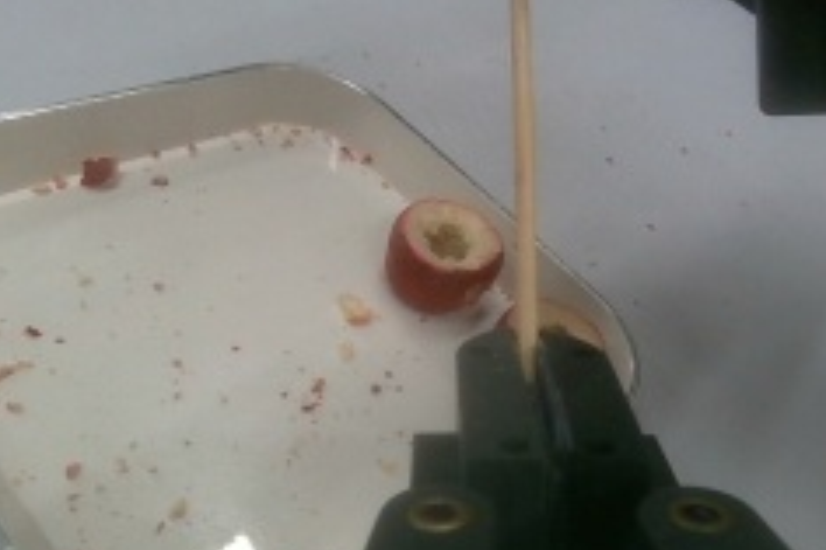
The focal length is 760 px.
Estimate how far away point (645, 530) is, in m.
0.068
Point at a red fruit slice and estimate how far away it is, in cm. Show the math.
Pixel: (442, 257)
Edges: (390, 232), (490, 282)
Apparent span = √((490 − 390)² + (282 − 232)²) = 112 px
Real span ≈ 2.9 cm
Distance from the camera = focal length × real span ÷ apparent span = 760 × 2.9 ÷ 112 = 19.7 cm
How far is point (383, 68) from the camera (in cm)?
28.4
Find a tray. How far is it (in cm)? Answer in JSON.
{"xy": [169, 415], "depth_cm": 16.3}
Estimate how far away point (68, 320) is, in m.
0.169
